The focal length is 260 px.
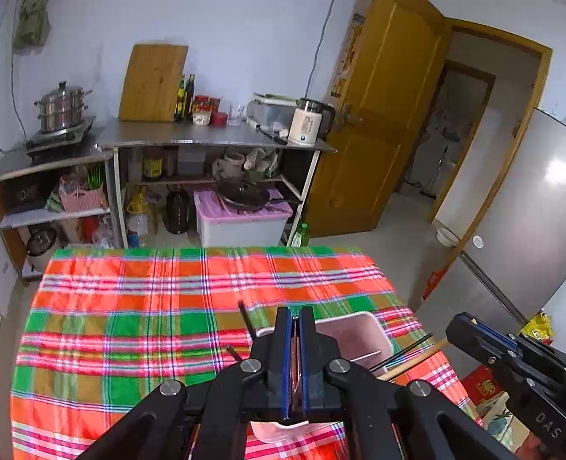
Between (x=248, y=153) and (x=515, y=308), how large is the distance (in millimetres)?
1658

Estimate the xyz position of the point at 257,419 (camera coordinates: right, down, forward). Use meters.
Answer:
(-0.009, 0.059, 0.065)

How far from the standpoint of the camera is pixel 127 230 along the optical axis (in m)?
1.233

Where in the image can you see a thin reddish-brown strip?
[295,357]

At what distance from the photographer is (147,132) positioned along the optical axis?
103.0cm

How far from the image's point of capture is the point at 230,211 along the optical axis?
1372mm

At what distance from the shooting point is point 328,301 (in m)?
0.474

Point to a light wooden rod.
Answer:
[419,358]

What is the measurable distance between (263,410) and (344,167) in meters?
1.681

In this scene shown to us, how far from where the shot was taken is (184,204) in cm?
153.3

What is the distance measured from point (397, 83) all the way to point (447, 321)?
1.444m

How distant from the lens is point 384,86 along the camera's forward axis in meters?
1.346

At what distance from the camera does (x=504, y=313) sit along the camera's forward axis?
76.3cm

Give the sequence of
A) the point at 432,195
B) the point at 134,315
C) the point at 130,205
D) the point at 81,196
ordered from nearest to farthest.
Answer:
the point at 134,315
the point at 81,196
the point at 130,205
the point at 432,195

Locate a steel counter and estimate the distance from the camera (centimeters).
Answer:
[215, 138], 111.9 centimeters

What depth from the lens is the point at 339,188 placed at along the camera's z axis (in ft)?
5.676

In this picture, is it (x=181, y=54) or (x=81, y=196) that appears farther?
(x=181, y=54)

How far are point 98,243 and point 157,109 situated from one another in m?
0.786

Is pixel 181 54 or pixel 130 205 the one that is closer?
pixel 181 54

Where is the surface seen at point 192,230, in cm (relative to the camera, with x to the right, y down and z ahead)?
(-60.4, -0.1, 167.0)

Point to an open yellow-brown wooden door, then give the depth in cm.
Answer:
(384, 121), 152.4 cm
